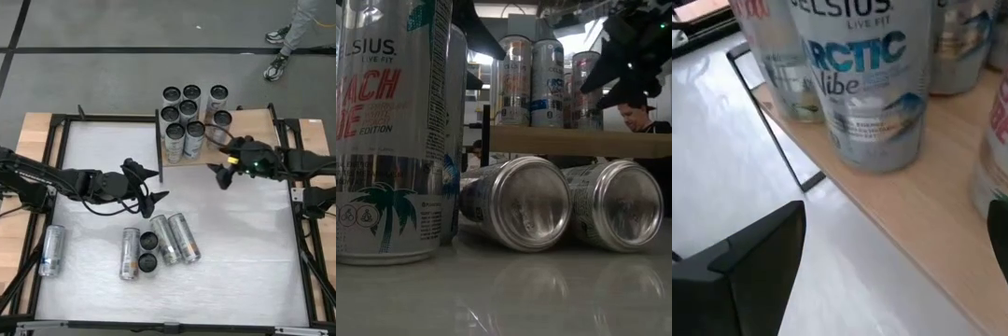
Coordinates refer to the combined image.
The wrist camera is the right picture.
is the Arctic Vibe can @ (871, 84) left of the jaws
yes

